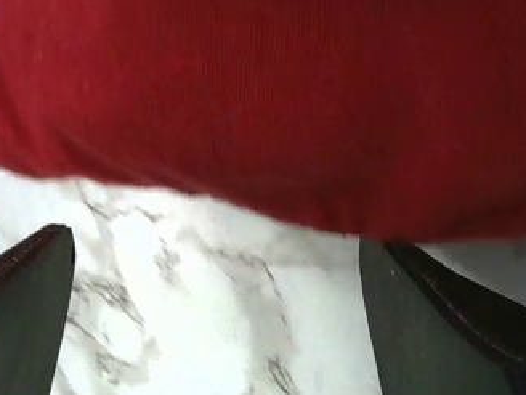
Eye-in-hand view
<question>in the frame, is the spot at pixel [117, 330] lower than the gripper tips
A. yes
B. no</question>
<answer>A</answer>
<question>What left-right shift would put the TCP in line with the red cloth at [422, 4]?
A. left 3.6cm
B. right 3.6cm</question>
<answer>B</answer>
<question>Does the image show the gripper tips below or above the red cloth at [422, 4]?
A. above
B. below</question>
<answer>B</answer>
